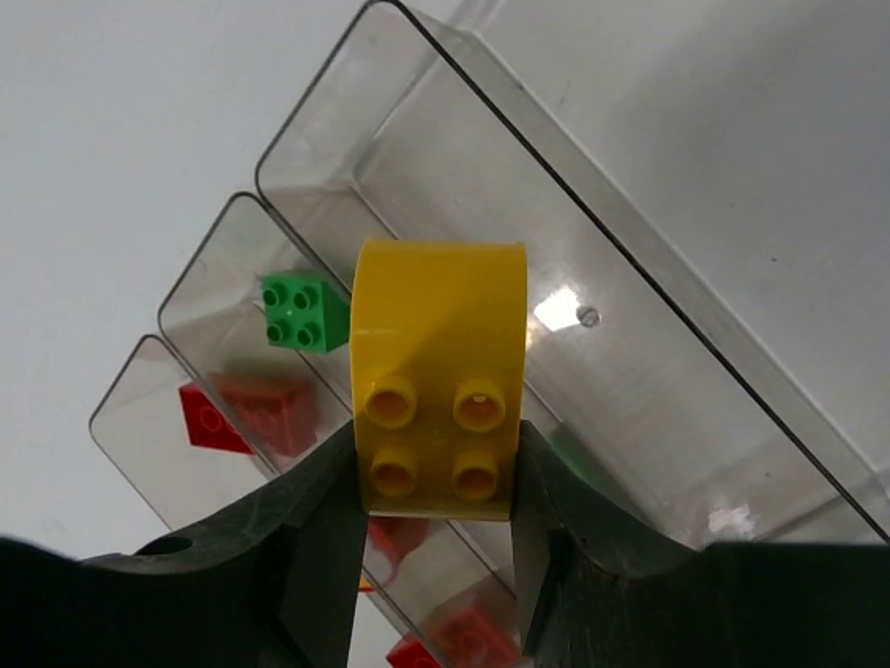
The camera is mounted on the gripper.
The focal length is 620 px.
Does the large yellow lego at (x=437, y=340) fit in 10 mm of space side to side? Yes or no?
No
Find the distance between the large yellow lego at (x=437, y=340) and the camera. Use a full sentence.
In camera coordinates, the large yellow lego at (x=437, y=340) has a depth of 114 mm.
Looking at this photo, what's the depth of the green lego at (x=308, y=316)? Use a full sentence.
The green lego at (x=308, y=316) has a depth from the camera of 265 mm.
